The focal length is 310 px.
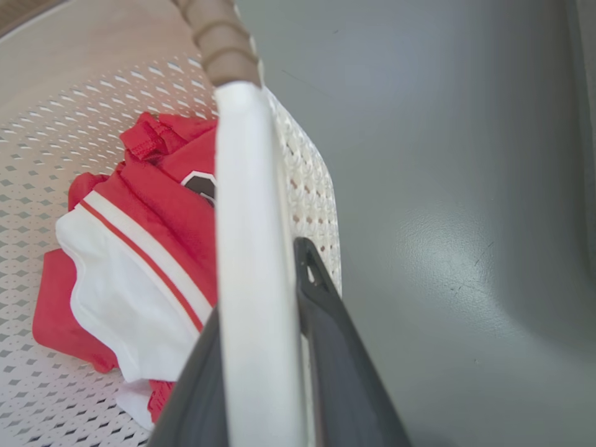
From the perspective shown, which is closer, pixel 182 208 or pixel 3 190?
pixel 182 208

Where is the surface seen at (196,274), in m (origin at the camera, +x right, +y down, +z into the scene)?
(-0.051, 0.026, 0.149)

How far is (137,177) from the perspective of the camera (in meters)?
0.170

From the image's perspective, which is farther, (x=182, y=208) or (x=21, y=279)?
(x=21, y=279)

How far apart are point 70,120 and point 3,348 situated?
178mm

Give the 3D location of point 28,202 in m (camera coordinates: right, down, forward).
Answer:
(-0.214, -0.017, 0.215)

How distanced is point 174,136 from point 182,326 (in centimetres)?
11.0

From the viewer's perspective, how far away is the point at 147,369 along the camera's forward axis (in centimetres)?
16.3

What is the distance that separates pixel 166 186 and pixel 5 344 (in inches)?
7.40

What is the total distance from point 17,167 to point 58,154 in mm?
30

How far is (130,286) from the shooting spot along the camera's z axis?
0.504 feet

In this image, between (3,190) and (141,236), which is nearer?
(141,236)

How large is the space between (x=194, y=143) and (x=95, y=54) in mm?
66

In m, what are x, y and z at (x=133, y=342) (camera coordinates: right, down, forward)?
(-0.093, 0.068, 0.164)

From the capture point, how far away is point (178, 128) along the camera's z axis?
174mm

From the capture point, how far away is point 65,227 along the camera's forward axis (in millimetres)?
171

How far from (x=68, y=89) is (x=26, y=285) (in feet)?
0.522

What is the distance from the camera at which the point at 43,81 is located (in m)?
0.156

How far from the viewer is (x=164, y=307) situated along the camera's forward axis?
149mm

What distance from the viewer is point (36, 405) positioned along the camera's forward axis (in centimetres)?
19.0

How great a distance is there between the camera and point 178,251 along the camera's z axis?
153 millimetres
